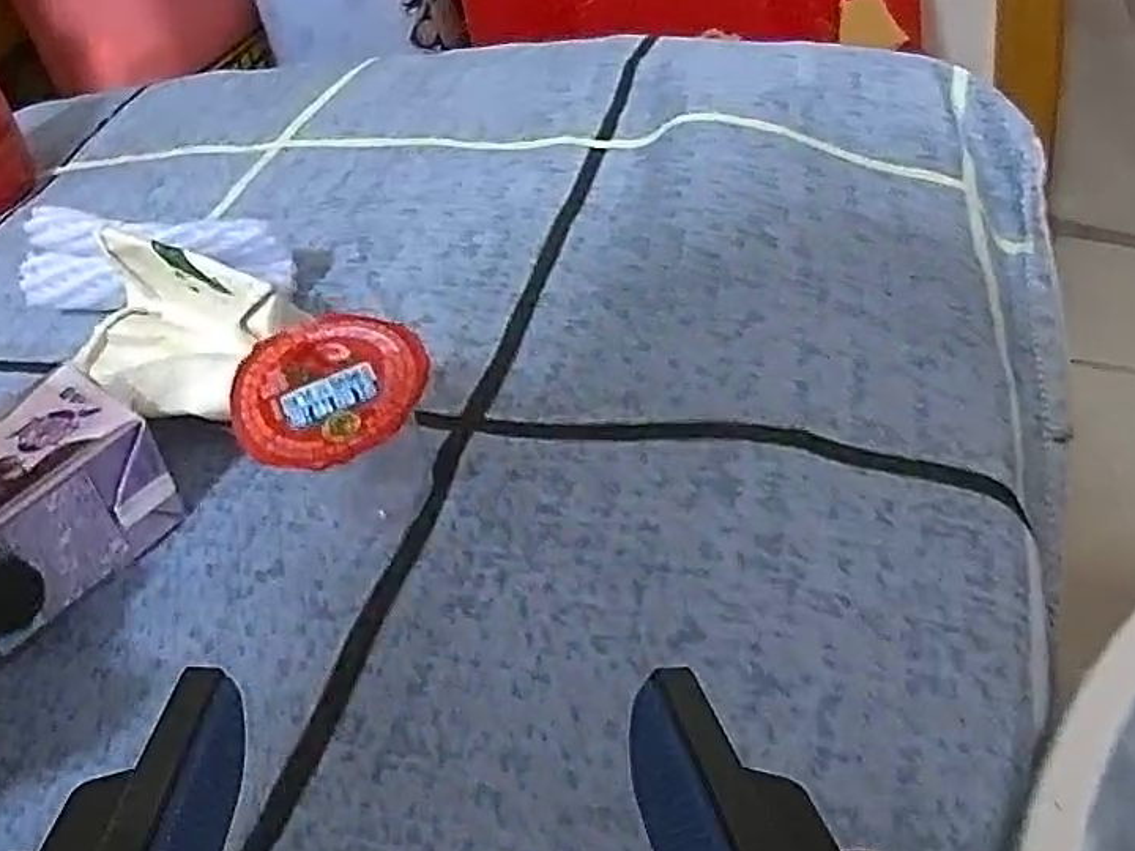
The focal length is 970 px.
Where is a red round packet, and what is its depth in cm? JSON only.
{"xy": [336, 385], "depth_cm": 22.3}
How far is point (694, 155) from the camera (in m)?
0.342
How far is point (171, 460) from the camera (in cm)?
28.6
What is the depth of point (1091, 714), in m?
0.157
